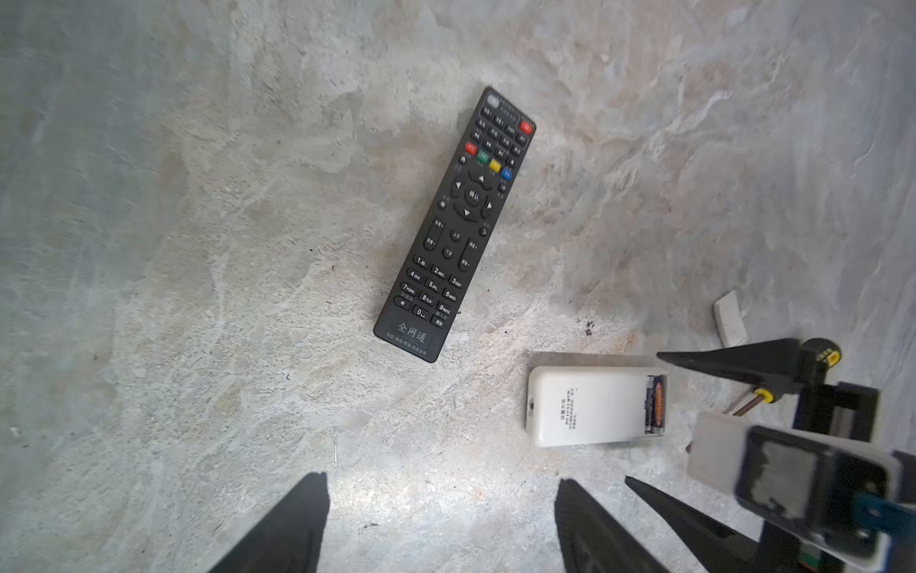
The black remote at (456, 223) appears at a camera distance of 8.2in.
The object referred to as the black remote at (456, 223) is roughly 6.9in long.
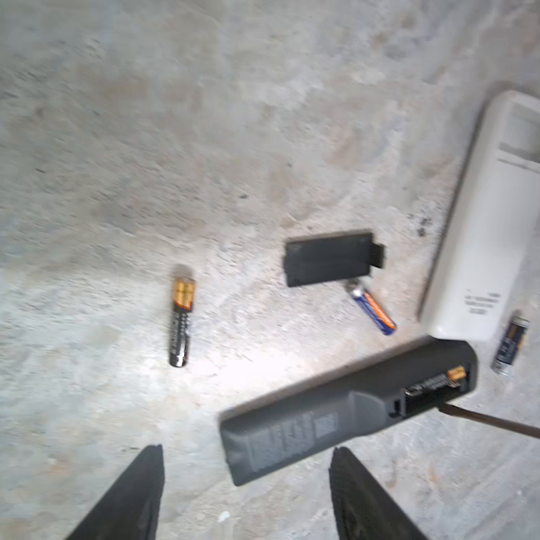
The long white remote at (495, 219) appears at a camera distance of 6.9in.
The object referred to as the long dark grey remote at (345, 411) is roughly 6.9in long.
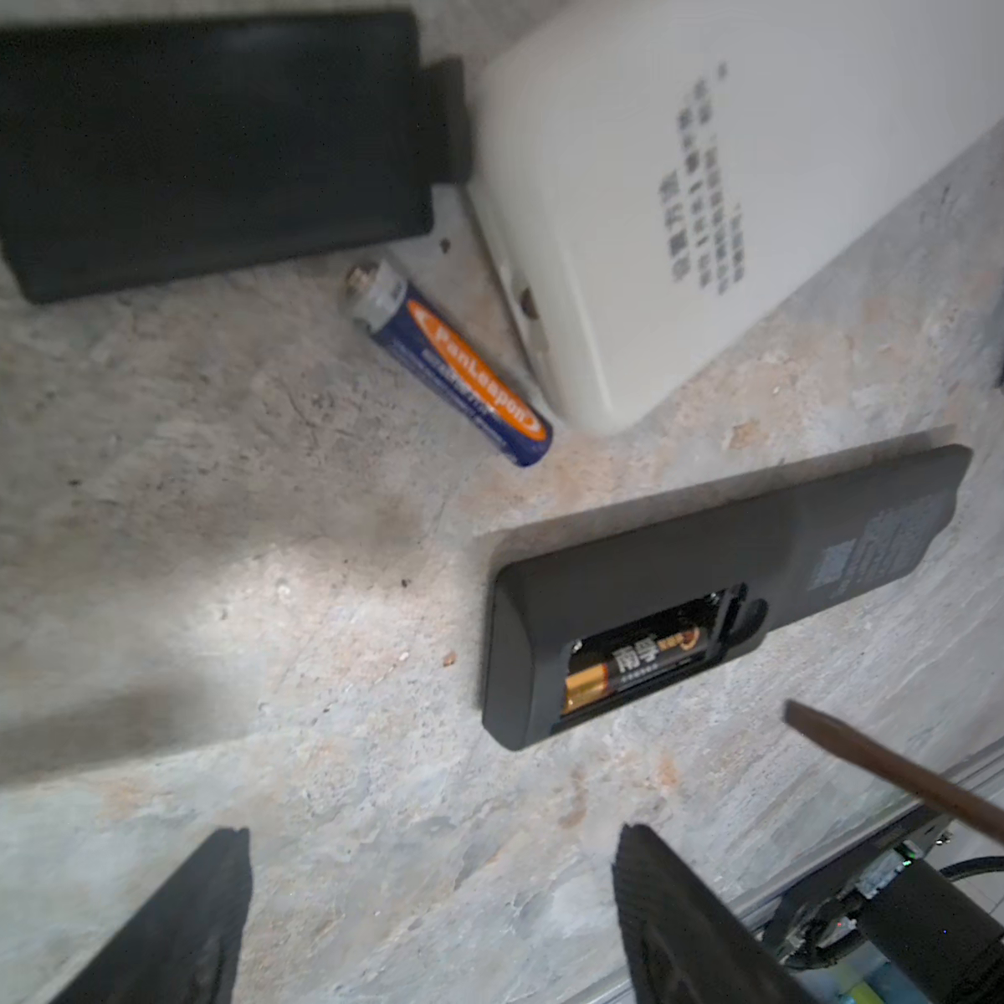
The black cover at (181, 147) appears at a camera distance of 2.6in.
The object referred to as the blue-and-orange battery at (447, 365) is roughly 1.7in long.
